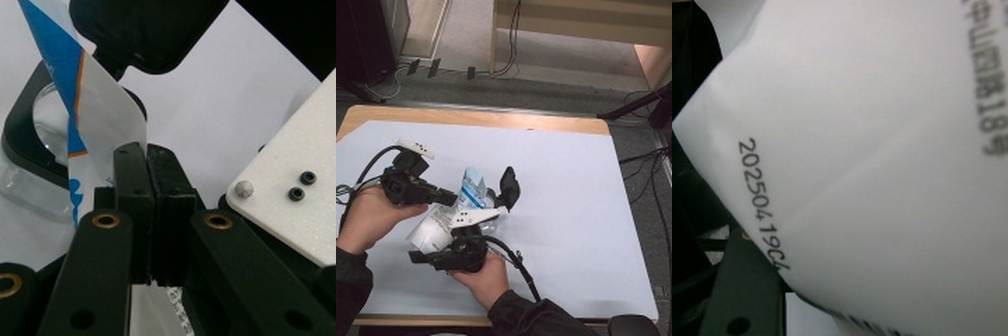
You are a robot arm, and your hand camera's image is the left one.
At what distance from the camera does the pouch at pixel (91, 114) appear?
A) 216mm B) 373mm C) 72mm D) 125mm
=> D
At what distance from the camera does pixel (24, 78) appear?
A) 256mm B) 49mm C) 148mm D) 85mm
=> A
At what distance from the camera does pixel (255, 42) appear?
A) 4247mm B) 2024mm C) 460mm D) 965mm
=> C
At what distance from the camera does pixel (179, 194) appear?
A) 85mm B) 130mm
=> A
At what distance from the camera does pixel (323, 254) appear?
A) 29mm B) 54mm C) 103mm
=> C
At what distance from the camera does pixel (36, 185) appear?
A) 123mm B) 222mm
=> B
